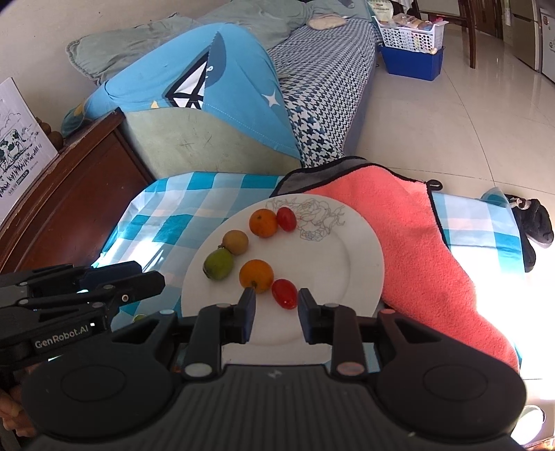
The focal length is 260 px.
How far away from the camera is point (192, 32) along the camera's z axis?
24.9cm

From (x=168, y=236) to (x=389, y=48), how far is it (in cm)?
161.3

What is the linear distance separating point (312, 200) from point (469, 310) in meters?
0.198

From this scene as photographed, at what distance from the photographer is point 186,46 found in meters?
0.255

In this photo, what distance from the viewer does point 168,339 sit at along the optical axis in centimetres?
7.5

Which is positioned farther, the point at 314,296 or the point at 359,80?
the point at 359,80

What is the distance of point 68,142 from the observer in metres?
0.399

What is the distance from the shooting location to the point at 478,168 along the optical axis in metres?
0.652

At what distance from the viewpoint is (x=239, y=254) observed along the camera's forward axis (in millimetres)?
277

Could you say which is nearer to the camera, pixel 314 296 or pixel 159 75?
pixel 314 296

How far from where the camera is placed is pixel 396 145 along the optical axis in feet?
2.755

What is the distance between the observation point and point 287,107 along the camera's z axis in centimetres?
36.6

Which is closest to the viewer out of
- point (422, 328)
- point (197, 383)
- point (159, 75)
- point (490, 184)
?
point (197, 383)

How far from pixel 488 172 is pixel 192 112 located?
2.936 feet

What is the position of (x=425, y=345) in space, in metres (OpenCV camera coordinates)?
(0.044, 0.032, 0.060)

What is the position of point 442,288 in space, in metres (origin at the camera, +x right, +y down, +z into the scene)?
(0.129, 0.042, 0.164)

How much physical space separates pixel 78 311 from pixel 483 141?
1191 mm

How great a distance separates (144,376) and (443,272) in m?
0.203

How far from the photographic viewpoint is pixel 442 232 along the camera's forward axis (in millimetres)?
223

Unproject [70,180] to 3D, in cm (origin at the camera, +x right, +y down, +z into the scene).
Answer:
(-33.8, -8.7, 32.6)

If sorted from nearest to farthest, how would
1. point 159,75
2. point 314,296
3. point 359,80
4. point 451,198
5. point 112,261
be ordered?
point 314,296 → point 451,198 → point 159,75 → point 112,261 → point 359,80

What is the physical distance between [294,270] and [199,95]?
0.853 ft

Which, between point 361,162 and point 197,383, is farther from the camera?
point 361,162
